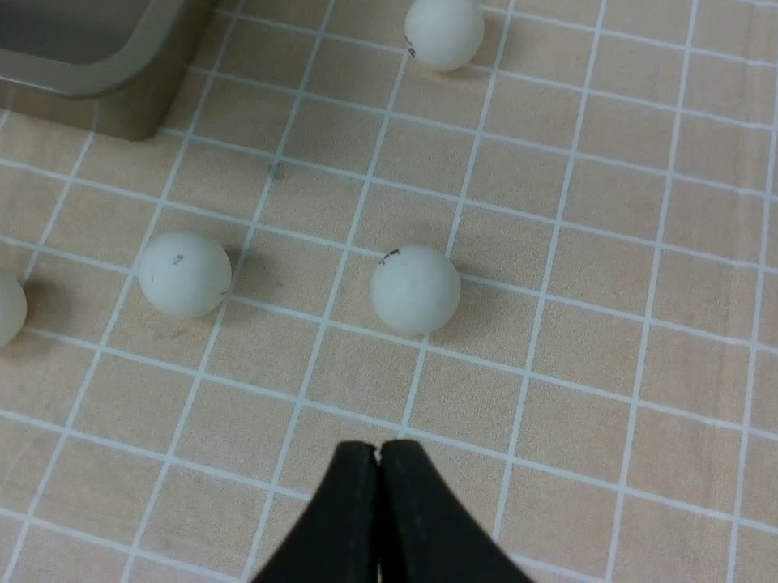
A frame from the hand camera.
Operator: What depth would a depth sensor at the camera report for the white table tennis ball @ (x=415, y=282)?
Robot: Around 30.9 cm.
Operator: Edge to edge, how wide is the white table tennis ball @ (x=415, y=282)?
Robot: About 3.8 cm.
